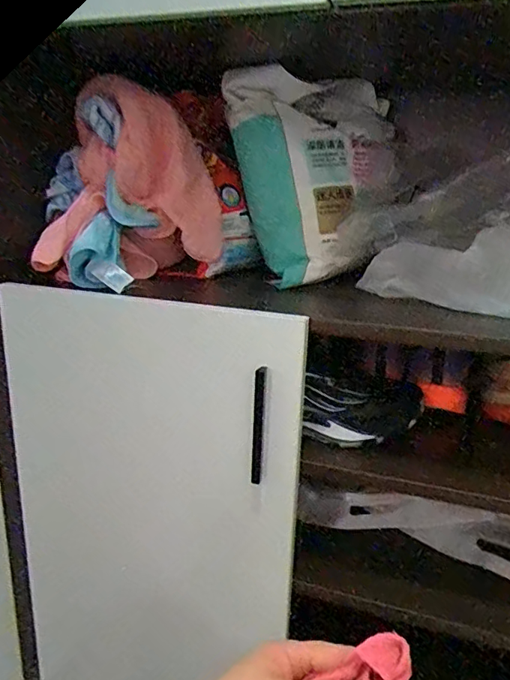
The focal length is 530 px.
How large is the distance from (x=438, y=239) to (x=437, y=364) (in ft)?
0.566

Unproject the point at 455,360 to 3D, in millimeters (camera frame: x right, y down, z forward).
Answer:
(284, 29, 745)

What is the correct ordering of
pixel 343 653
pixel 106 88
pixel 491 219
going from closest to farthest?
pixel 343 653, pixel 106 88, pixel 491 219

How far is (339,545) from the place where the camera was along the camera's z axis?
80.8 centimetres

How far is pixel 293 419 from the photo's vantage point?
63.2 centimetres

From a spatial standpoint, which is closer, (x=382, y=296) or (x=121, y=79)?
(x=121, y=79)

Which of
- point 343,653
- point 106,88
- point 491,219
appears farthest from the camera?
point 491,219

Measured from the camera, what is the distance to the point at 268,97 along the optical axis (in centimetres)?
72.8

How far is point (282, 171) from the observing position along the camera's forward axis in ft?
2.438

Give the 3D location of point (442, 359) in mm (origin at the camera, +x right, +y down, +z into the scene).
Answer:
(263, 27, 740)

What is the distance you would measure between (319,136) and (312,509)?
21.62 inches

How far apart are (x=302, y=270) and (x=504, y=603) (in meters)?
0.535

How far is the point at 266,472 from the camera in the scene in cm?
65.0

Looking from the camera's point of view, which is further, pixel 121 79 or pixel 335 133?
pixel 335 133

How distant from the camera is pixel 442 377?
0.748 metres

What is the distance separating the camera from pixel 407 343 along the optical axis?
72.3cm

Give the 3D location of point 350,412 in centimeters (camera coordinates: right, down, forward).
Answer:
(12.8, 9.7, 70.7)

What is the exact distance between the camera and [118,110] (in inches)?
26.75

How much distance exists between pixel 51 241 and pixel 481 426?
0.680 meters

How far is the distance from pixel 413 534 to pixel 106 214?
0.640 m

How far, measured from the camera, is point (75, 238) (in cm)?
70.1

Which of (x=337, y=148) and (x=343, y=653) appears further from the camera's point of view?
(x=337, y=148)

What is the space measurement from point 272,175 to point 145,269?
0.255 metres
